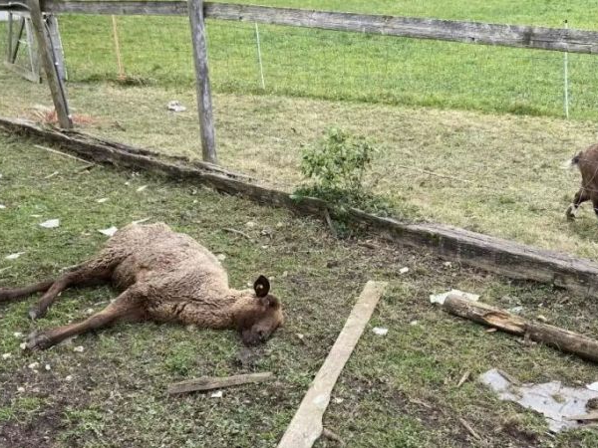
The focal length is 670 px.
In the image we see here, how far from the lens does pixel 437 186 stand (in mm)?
7149

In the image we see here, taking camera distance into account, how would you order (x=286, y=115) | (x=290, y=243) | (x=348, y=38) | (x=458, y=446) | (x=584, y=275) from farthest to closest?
1. (x=348, y=38)
2. (x=286, y=115)
3. (x=290, y=243)
4. (x=584, y=275)
5. (x=458, y=446)

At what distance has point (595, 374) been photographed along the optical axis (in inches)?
146

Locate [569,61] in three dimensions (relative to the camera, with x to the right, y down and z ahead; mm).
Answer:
(5754, -3473, 13764)

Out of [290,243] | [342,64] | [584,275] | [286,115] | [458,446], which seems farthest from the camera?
[342,64]

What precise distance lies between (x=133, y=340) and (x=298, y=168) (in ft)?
12.7

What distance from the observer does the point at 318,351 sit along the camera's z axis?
13.3ft

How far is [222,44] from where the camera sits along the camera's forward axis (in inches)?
684

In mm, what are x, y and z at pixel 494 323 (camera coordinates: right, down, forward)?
(1257, 638, 4194)

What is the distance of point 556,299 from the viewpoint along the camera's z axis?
14.7 ft

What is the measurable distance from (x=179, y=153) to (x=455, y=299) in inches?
177

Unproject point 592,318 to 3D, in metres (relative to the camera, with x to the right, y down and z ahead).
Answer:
(1.93, 0.62, 4.24)

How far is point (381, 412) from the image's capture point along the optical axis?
11.5 ft

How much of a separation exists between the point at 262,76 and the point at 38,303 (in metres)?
9.34

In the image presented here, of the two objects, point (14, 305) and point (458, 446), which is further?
point (14, 305)

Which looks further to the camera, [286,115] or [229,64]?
[229,64]

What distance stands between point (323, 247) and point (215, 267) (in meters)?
1.10

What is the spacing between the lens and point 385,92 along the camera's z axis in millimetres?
11878

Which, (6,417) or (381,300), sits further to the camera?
(381,300)

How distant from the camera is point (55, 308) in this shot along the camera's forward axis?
4655 mm

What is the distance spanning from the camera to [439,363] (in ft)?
12.7

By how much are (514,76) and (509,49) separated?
10.6 ft

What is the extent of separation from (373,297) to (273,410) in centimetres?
130
